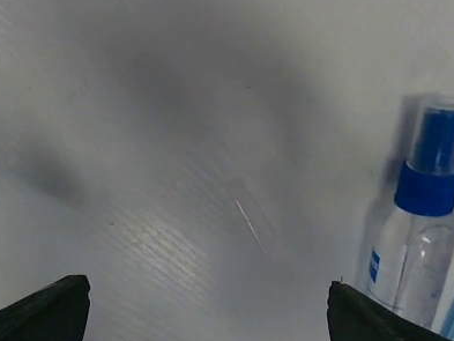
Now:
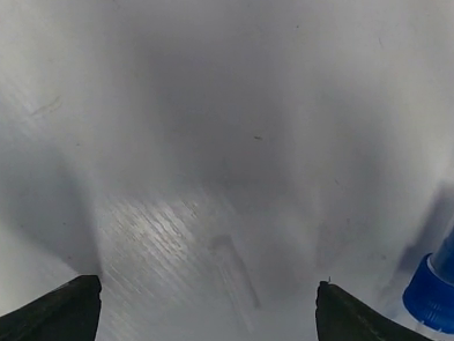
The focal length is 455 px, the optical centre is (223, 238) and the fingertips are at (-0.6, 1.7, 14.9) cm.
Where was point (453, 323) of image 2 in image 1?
[438, 206]
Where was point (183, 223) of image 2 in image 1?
[198, 175]
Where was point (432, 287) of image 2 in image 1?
[415, 182]
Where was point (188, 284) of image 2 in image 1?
[213, 227]
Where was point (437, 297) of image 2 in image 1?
[421, 189]
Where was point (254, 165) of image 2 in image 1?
[248, 113]
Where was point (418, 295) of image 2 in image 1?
[406, 192]
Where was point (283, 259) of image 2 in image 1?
[288, 190]
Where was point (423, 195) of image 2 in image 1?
[391, 111]
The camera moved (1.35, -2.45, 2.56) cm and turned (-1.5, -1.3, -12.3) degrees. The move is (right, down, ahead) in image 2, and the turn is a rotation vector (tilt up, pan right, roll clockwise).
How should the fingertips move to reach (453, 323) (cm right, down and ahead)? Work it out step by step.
Same point in image 1: (438, 206)
Lens distortion: small
With the camera's turn undone = (438, 206) rotated by (1.5, 1.3, 12.3) degrees = (454, 242)
Disparity in y = 242 - 323 = -81 px
Pixels from centre = 242 - 238 = 4 px
Depth = (focal length * move down - pixels from centre * move ahead) / disparity = (455 * (-2.45) - 4 * 2.56) / (-81) = (-1114.75 - 10.24) / (-81) = -1124.99 / (-81) = 13.9 cm
Right of the camera = (x - centre x) * depth / focal length = (453 - 223) * 13.9 / 455 = 7.0 cm
Down from the camera = (y - centre y) * depth / focal length = (323 - 238) * 13.9 / 455 = 2.6 cm
From the fingertips = (right, down, depth) - fingertips = (7.0, 2.6, 13.9) - (-0.6, 1.7, 14.9) = (7.6, 0.9, -1.0) cm
Between the fingers? no
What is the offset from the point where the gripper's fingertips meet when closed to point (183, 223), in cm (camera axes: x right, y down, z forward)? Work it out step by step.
Same point in image 1: (198, 175)
Lens distortion: small
With the camera's turn undone = (198, 175) rotated by (1.5, 1.3, 12.3) degrees = (223, 160)
Disparity in y = 160 - 223 = -63 px
Pixels from centre = 160 - 238 = -78 px
Depth = (focal length * move down - pixels from centre * move ahead) / disparity = (455 * (-2.45) - (-78) * 2.56) / (-63) = (-1114.75 - (-199.68)) / (-63) = -915.07 / (-63) = 14.5 cm
Right of the camera = (x - centre x) * depth / focal length = (183 - 223) * 14.5 / 455 = -1.3 cm
Down from the camera = (y - centre y) * depth / focal length = (223 - 238) * 14.5 / 455 = -0.5 cm
From the fingertips = (right, down, depth) - fingertips = (-1.3, -0.5, 14.5) - (-0.6, 1.7, 14.9) = (-0.7, -2.2, -0.4) cm
Between the fingers? maybe
